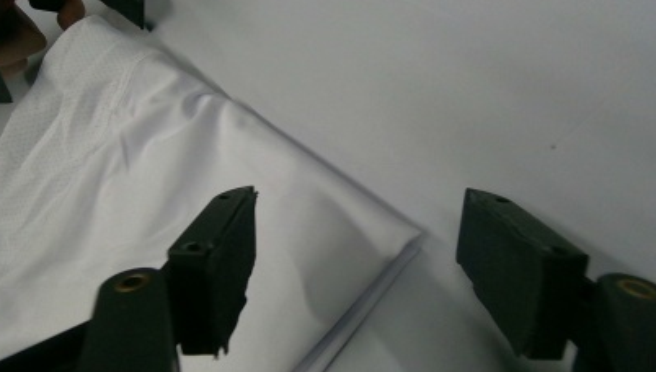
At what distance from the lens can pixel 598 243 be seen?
0.093 m

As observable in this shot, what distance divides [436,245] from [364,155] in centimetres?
4.1

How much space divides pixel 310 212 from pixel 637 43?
0.115 meters

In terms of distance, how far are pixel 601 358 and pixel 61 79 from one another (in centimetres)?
22.5

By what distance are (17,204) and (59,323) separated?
0.070 m

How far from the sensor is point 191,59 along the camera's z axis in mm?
195

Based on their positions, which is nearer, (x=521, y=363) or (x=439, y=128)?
(x=521, y=363)

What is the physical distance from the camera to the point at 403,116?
13.0 centimetres

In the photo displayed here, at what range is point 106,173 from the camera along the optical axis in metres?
0.168

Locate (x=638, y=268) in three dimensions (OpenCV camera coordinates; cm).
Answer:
(7.7, 2.0, 8.8)

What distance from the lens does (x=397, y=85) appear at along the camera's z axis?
0.136m

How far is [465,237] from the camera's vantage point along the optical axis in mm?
88

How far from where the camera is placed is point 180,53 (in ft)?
0.664

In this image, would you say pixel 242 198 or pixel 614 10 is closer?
pixel 242 198

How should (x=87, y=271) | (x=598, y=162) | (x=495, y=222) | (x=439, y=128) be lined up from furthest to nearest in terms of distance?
(x=87, y=271) > (x=439, y=128) > (x=598, y=162) > (x=495, y=222)

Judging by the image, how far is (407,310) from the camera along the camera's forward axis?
4.11 inches

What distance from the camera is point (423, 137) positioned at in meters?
0.124

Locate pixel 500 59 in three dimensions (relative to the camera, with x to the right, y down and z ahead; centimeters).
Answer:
(6.0, -4.4, 12.4)

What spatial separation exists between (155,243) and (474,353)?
0.419 ft

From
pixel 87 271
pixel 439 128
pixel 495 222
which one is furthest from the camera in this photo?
pixel 87 271

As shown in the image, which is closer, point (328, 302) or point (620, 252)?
point (620, 252)

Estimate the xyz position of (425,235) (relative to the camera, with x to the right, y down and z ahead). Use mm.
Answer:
(30, 15, 111)

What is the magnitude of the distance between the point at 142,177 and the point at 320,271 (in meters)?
0.099
